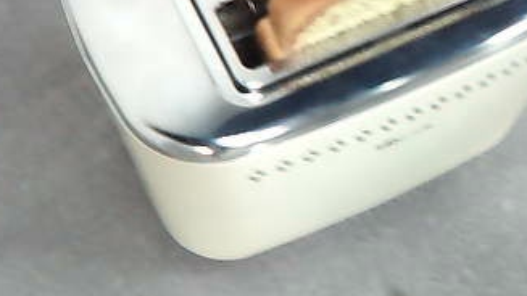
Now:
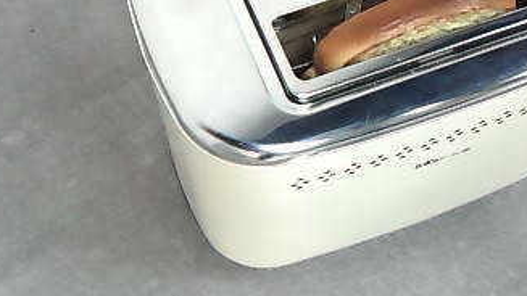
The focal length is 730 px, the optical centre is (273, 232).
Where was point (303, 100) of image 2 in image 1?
[253, 90]
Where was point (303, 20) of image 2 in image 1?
[248, 5]
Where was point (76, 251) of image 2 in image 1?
[36, 256]
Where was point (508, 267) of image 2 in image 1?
[479, 240]
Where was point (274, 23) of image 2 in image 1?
[217, 10]
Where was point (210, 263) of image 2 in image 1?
[175, 257]
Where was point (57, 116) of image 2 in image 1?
[5, 116]
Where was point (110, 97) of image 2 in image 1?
[59, 92]
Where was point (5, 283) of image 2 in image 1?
out of view
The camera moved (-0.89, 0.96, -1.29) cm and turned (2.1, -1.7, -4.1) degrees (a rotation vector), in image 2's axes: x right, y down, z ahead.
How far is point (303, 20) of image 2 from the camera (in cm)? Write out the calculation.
Match in image 1: (248, 5)
Lens distortion: small
Corrected for the turn = (248, 5) rotated by (-2.1, 1.7, 4.1) degrees = (285, 34)
Parallax in x = 285 - 303 = -18 px
Pixels from centre = 285 - 273 = 12 px
Depth = (focal length × move right - pixels from centre × move ahead) / parallax = (730 × (-0.89) - 12 × (-1.29)) / (-18) = (-649.7 - (-15.48)) / (-18) = -634.22 / (-18) = 35.2 cm
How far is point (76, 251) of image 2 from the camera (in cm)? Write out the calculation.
Match in image 1: (36, 256)
Lens distortion: small
Corrected for the turn = (36, 256) rotated by (-2.1, 1.7, 4.1) degrees = (57, 266)
Parallax in x = 57 - 76 = -19 px
Pixels from centre = 57 - 273 = -216 px
Depth = (focal length × move right - pixels from centre × move ahead) / parallax = (730 × (-0.89) - (-216) × (-1.29)) / (-19) = (-649.7 - 278.64) / (-19) = -928.34 / (-19) = 48.9 cm
